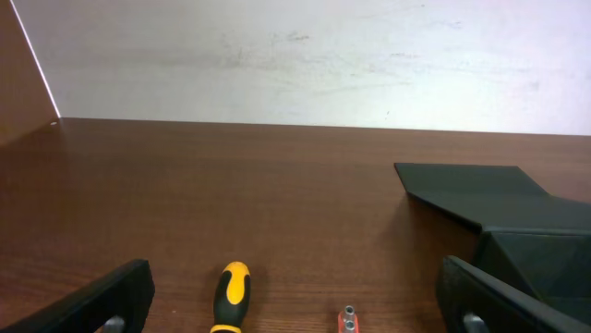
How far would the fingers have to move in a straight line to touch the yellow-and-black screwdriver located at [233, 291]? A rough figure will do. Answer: I estimate 18 cm.
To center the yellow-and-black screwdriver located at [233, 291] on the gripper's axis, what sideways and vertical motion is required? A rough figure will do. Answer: Shift 5 cm left and 13 cm down.
